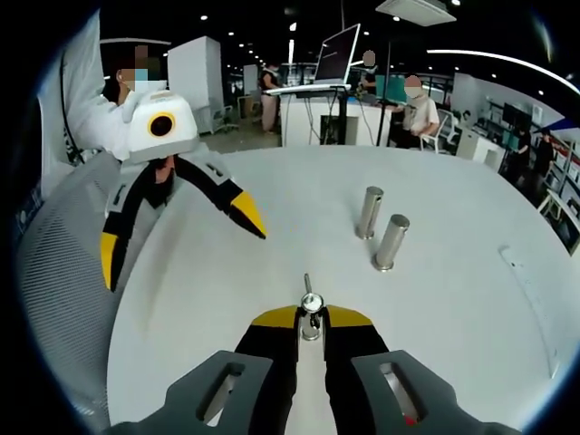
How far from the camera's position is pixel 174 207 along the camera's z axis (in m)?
0.290

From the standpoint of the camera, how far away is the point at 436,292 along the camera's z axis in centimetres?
16.4

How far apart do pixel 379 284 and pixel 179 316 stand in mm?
206

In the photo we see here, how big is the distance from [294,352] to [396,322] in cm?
13.0

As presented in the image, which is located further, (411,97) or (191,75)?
(191,75)

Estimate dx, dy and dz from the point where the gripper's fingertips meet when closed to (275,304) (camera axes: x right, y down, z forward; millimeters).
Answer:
(-27, 15, 40)

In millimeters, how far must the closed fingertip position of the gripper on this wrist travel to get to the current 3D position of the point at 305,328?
22

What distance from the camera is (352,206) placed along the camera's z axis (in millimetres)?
285

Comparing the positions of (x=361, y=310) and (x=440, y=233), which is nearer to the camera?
(x=361, y=310)

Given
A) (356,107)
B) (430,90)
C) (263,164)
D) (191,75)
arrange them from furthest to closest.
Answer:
(430,90) → (191,75) → (356,107) → (263,164)

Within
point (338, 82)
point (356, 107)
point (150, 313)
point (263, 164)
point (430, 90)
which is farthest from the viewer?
point (430, 90)

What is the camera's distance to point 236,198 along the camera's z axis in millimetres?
176

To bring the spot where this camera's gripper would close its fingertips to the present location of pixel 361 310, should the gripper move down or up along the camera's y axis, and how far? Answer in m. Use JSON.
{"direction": "down", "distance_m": 0.020}

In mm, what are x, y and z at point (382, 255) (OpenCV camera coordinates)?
(84, 34, 184)

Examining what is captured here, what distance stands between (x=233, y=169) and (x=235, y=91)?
4948 millimetres

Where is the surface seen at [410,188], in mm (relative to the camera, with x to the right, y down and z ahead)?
(213, -65, 331)

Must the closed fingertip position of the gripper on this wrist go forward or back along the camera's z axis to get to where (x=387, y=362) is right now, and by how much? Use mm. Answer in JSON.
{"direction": "back", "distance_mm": 77}

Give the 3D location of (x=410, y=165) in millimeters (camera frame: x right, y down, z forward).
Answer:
(284, -147, 427)

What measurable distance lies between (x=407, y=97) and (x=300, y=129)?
1062 mm

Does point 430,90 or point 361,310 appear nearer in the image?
point 361,310

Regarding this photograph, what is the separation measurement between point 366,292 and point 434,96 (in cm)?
563.9

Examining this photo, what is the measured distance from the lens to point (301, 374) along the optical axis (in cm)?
11.6

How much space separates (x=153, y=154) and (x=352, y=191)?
0.960 feet

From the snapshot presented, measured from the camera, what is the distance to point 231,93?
12.479 feet

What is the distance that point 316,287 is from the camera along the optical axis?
180 millimetres

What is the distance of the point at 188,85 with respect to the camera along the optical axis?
2521 mm

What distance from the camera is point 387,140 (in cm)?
185.5
